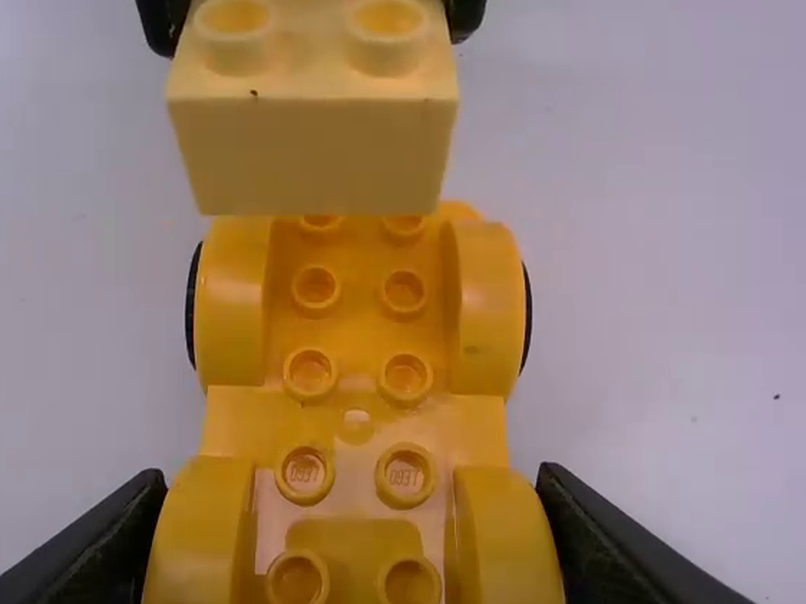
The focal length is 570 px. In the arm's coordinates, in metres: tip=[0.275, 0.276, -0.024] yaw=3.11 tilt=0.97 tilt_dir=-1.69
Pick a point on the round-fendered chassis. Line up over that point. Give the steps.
Round-fendered chassis: at (230, 428)
Spot straight below the gripper: (353, 499)
Gap right in the image ≈ -0.021 m
Gap up in the image ≈ 0.010 m
Image right, in the arm's axes = (cos(yaw), sin(yaw)) = (cos(3.11), sin(3.11)) = (-1.000, 0.032)
Image up, in the arm's axes = (-sin(yaw), cos(yaw)) = (-0.032, -1.000)
Move = gap right * image right + gap up * image up = -0.021 * (-1.000, 0.032) + 0.010 * (-0.032, -1.000) = (0.021, -0.011) m
New position = tip + move = (0.275, 0.276) + (0.021, -0.011) = (0.296, 0.265) m
Length of the move = sqrt(0.021^2 + (-0.011)^2) = 0.024 m
Lined up to begin with (within 0.02 m)? 0.024 >= 0.02, so no
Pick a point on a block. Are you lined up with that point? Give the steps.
Block: at (310, 151)
Spot straight below the gripper: (353, 499)
Gap right in the image ≈ -0.011 m
Gap up in the image ≈ 0.033 m
Image right, in the arm's axes = (cos(yaw), sin(yaw)) = (cos(3.11), sin(3.11)) = (-1.000, 0.032)
Image up, in the arm's axes = (-sin(yaw), cos(yaw)) = (-0.032, -1.000)
Move = gap right * image right + gap up * image up = -0.011 * (-1.000, 0.032) + 0.033 * (-0.032, -1.000) = (0.010, -0.033) m
New position = tip + move = (0.275, 0.276) + (0.010, -0.033) = (0.285, 0.243) m
Length of the move = sqrt(0.010^2 + (-0.033)^2) = 0.034 m
Lined up (within 0.02 m)? 0.034 >= 0.02, so no
